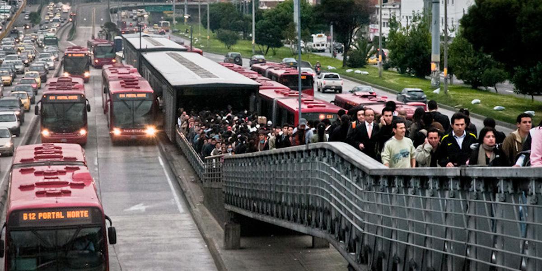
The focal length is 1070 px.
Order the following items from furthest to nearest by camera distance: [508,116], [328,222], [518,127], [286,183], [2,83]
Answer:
[2,83], [508,116], [286,183], [328,222], [518,127]

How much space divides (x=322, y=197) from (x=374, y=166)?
3817 millimetres

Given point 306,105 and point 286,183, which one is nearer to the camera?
point 286,183

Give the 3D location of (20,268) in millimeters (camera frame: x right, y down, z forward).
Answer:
(-4062, 2157, 17375)

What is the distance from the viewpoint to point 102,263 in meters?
17.9

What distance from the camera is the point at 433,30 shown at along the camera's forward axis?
64.9 metres

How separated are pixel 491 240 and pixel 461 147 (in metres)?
3.78

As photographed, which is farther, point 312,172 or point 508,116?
point 508,116

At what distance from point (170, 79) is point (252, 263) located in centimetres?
2165

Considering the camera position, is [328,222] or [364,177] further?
[328,222]

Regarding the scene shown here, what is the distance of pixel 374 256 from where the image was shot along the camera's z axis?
500 inches

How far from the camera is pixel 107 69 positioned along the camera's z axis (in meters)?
58.8

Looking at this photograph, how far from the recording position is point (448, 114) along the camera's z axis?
56.8 metres

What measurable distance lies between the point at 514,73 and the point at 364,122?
4376cm

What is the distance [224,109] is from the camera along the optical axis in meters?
42.3

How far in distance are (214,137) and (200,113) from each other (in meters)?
7.17

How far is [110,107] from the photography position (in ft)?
152

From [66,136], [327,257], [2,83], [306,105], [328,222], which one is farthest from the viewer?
[2,83]

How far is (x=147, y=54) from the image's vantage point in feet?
201

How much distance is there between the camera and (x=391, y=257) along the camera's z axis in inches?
472

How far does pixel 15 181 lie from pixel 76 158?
12.4 feet

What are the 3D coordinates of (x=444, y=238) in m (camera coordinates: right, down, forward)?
(1.64, 0.98, 10.12)

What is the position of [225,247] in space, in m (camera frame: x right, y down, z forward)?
(-1.07, 2.60, 24.94)
